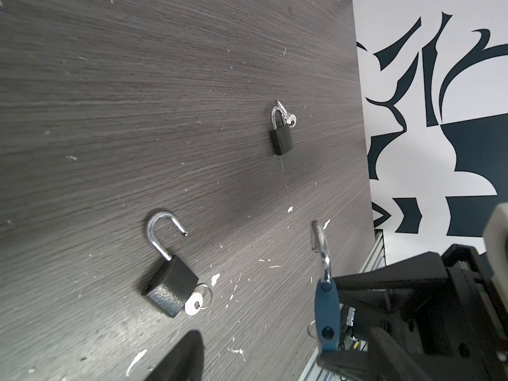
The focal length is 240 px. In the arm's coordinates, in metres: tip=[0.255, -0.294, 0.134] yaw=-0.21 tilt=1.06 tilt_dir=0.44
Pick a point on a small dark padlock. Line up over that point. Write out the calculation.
Small dark padlock: at (282, 139)
Where the gripper would land: (132, 298)
Gap right in the picture ≈ 0.154 m
Gap up in the picture ≈ 0.143 m
Picture right, in the arm's axes = (cos(yaw), sin(yaw)) = (cos(-0.21), sin(-0.21)) = (0.978, -0.208)
Picture up, in the arm's axes = (-sin(yaw), cos(yaw)) = (0.208, 0.978)
Move = gap right * picture right + gap up * picture up = 0.154 * (0.978, -0.208) + 0.143 * (0.208, 0.978) = (0.180, 0.108) m
New position = tip + move = (0.255, -0.294) + (0.180, 0.108) = (0.435, -0.186) m
Distance to move = sqrt(0.180^2 + 0.108^2) = 0.210 m
Lined up already (within 0.02 m)? 0.210 >= 0.02, so no
